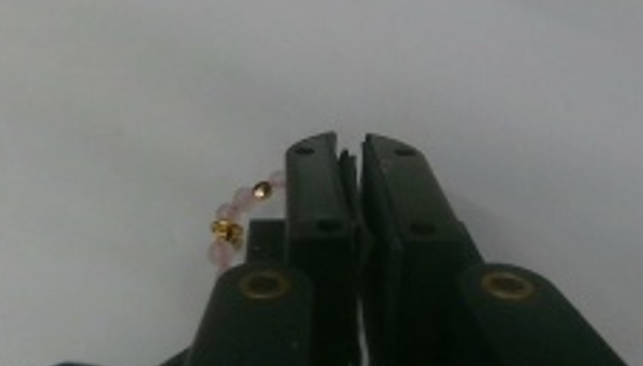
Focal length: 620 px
Along the camera's viewing axis, the point at (355, 15) is 15 cm out.
The point at (616, 339) has a depth from the camera of 12 cm.
The point at (638, 327) sits 12 cm from the camera.
Looking through the camera, the point at (111, 49) is about 15 cm away.
